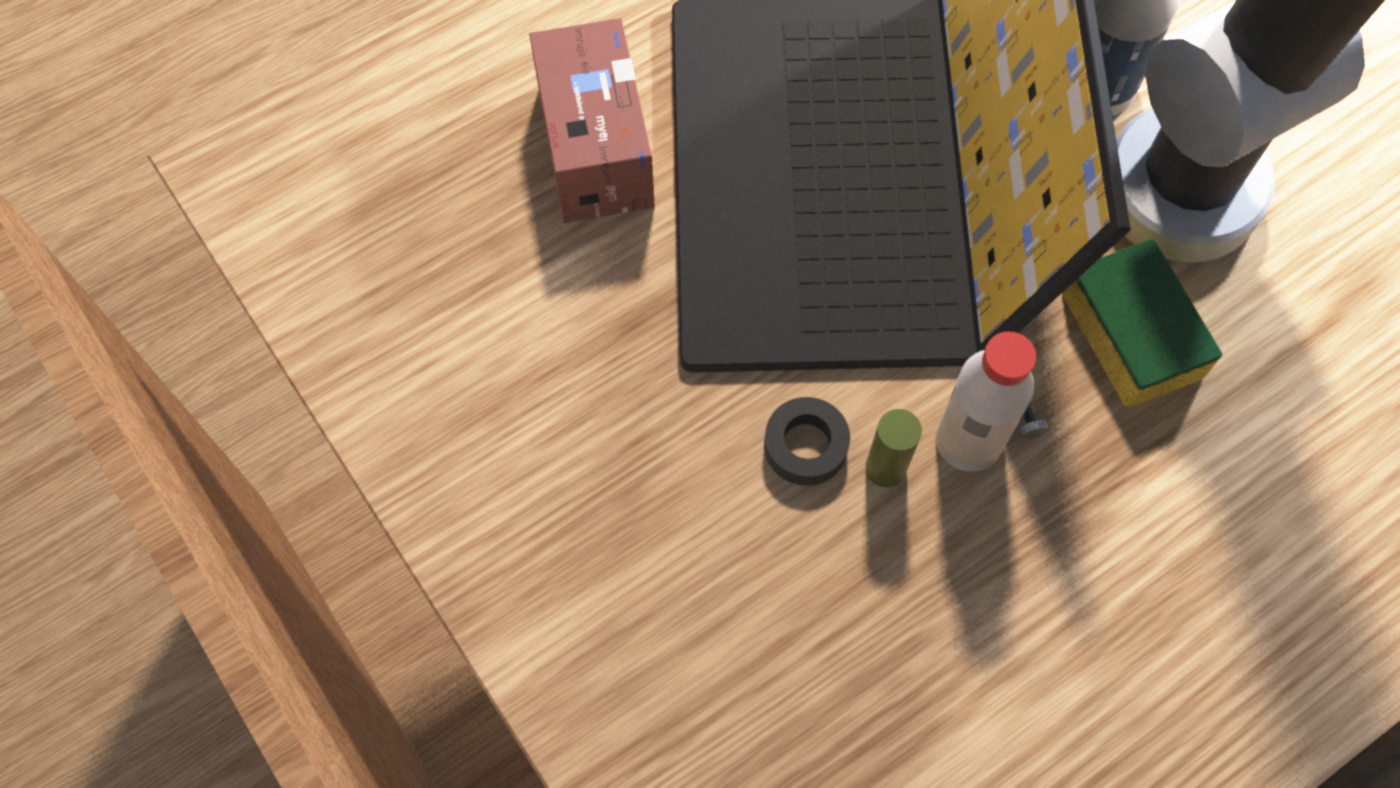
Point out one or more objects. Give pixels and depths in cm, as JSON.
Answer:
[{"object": "bolt", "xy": [1032, 425], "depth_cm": 97.8}]

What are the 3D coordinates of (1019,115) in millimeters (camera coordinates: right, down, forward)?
(214, -186, 969)

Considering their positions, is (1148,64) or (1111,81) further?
(1111,81)

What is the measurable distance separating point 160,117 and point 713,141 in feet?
3.51

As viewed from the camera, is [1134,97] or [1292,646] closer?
[1292,646]

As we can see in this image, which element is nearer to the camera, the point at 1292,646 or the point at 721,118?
the point at 1292,646

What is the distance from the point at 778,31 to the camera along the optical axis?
1.11 m

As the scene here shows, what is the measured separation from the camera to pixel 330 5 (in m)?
1.93

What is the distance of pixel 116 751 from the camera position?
1551 millimetres

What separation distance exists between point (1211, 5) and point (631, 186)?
0.49 m

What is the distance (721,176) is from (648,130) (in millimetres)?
73

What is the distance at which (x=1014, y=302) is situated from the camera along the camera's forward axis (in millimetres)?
955

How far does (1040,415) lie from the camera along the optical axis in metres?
1.00

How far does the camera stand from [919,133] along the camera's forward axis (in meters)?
1.07

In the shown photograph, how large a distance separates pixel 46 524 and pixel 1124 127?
1258mm

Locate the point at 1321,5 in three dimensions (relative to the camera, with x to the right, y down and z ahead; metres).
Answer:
(0.345, -0.216, 0.803)

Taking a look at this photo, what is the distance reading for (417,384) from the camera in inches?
39.70

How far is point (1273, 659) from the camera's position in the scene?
0.94 metres
